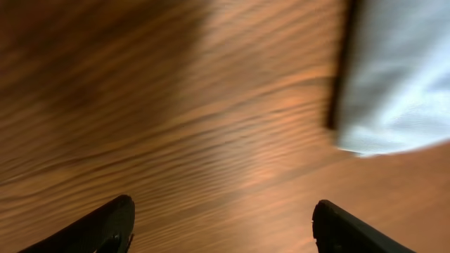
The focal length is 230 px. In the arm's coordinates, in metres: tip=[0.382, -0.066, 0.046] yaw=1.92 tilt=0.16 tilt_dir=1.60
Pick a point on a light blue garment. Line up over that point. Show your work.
Light blue garment: pixel (394, 117)
Going straight down, the gripper lands at: (211, 140)
Gap right in the image ≈ 0.128 m
Gap up in the image ≈ 0.007 m
Image right, in the arm's axes = (cos(yaw), sin(yaw)) = (cos(1.92), sin(1.92)) = (-0.342, 0.940)
Image up, in the arm's axes = (-sin(yaw), cos(yaw)) = (-0.940, -0.342)
Move = gap right × image right + gap up × image up = 0.128 × (-0.342, 0.940) + 0.007 × (-0.940, -0.342) = (-0.050, 0.118) m
New position = tip + move = (0.382, -0.066) + (-0.050, 0.118) = (0.332, 0.052) m
Length of the move = √((-0.050)² + 0.118²) = 0.128 m
Already lined up (within 0.02 m)? 0.128 ≥ 0.02, so no
